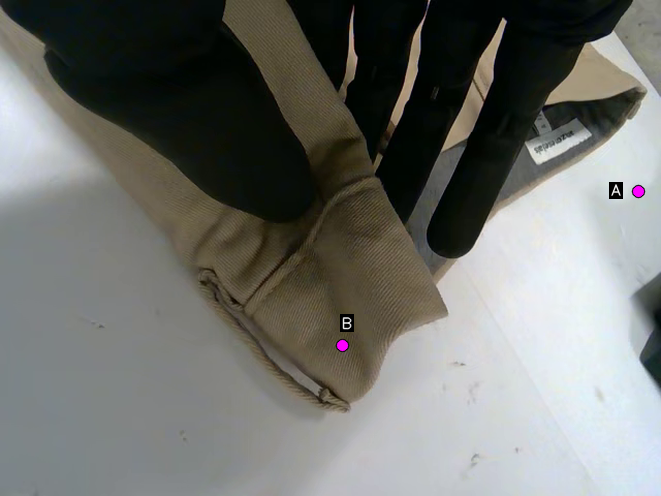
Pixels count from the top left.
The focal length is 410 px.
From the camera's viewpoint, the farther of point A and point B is point A.
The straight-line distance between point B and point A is 33.8 centimetres.
